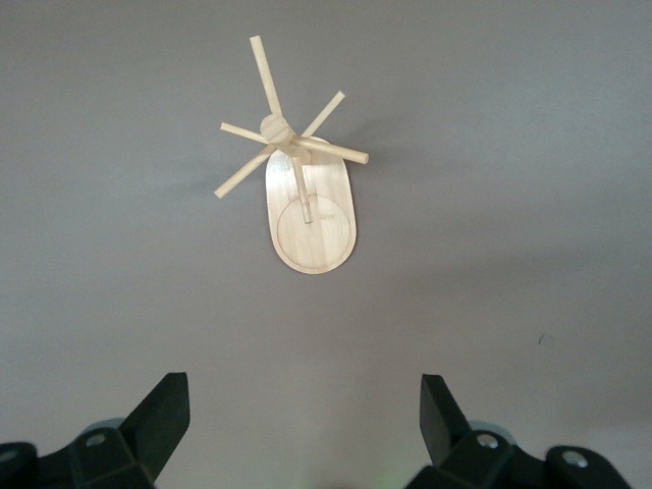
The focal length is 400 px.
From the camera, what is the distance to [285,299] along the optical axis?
2.190 ft

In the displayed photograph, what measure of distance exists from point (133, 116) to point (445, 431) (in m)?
0.675

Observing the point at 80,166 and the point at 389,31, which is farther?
the point at 80,166

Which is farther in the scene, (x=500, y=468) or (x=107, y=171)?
(x=107, y=171)

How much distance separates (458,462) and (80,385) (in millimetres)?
793

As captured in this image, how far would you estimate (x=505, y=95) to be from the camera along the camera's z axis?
61.0 cm

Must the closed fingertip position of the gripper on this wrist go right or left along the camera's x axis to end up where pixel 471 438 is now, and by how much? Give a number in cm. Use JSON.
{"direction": "right", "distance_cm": 4.9}

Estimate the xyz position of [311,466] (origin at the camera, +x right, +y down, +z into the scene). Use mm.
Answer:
(-32, 392, 707)

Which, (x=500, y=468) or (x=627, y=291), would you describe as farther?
(x=627, y=291)

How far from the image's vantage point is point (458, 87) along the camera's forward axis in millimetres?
611

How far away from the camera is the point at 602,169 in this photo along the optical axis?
0.620 meters

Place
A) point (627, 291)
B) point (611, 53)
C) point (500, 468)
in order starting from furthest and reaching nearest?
point (627, 291) > point (611, 53) > point (500, 468)

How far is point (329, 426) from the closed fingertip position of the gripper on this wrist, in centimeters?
58.8

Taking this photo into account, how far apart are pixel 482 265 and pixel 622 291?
0.236 metres

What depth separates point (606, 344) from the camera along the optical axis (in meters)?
0.658

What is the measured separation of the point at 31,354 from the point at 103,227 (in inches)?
10.62

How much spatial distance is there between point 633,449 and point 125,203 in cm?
96.4

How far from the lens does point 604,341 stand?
2.157 ft

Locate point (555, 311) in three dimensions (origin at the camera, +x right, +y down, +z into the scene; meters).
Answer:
(0.378, 0.104, 0.654)

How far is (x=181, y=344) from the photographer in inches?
26.93

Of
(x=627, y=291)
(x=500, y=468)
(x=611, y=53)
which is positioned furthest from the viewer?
(x=627, y=291)

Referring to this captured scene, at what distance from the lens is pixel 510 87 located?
0.608 meters

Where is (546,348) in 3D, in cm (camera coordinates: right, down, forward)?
(36.8, 16.9, 66.3)

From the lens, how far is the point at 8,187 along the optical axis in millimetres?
651

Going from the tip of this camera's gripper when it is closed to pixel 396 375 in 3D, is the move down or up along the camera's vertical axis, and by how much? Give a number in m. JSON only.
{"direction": "down", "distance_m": 0.156}

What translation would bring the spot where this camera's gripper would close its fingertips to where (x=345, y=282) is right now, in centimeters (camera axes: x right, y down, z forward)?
(3.8, -0.6, 49.6)

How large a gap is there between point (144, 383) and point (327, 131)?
0.540 metres
